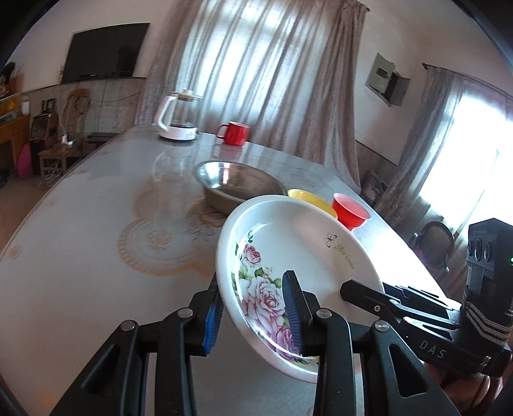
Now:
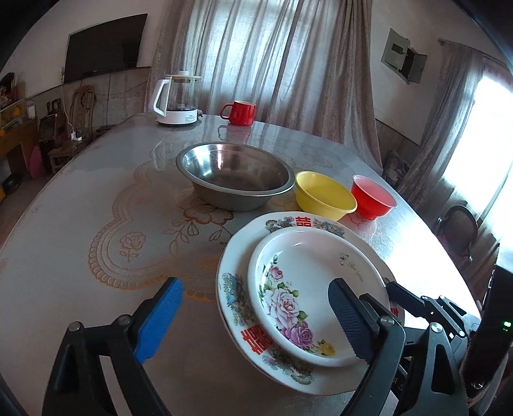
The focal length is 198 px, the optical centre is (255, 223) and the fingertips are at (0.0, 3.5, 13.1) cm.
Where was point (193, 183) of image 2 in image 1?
[207, 194]
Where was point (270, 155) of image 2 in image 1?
[269, 175]
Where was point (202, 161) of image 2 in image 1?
[212, 176]
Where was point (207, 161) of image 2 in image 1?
[216, 176]
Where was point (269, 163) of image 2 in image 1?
[267, 182]
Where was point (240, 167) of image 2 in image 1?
[242, 183]
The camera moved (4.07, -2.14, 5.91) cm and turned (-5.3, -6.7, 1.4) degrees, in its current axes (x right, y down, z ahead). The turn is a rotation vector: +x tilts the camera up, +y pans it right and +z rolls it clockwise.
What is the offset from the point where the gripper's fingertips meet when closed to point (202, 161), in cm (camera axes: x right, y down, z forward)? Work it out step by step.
In image 1: (212, 176)
Lens distortion: small
With the camera's turn undone = (212, 176) rotated by (5.3, 6.7, -1.4) degrees = (234, 158)
Disparity in x = 234 − 202 = 32 px
Pixels from centre = 234 − 255 = -21 px
Depth = (focal length × move right − pixels from centre × move ahead) ÷ disparity = (198 × 4.07 − (-21) × 5.91) ÷ 32 = (805.86 − (-124.11)) ÷ 32 = 929.97 ÷ 32 = 29.1 cm
Right of the camera ≈ -8.3 cm
Down from the camera ≈ -9.6 cm
From the fingertips = (right, down, depth) − fingertips = (-8.3, -9.6, 29.1) − (0.0, 3.5, 13.1) = (-8.3, -13.1, 16.0) cm
Between the fingers? no
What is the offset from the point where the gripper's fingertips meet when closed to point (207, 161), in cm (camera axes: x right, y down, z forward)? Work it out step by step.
In image 1: (216, 176)
Lens distortion: small
With the camera's turn undone = (216, 176) rotated by (5.3, 6.7, -1.4) degrees = (238, 158)
Disparity in x = 238 − 207 = 31 px
Pixels from centre = 238 − 255 = -17 px
Depth = (focal length × move right − pixels from centre × move ahead) ÷ disparity = (198 × 4.07 − (-17) × 5.91) ÷ 31 = (805.86 − (-100.47)) ÷ 31 = 906.33 ÷ 31 = 29.2 cm
Right of the camera ≈ -7.4 cm
Down from the camera ≈ -9.7 cm
From the fingertips = (right, down, depth) − fingertips = (-7.4, -9.7, 29.2) − (0.0, 3.5, 13.1) = (-7.4, -13.2, 16.1) cm
Between the fingers? no
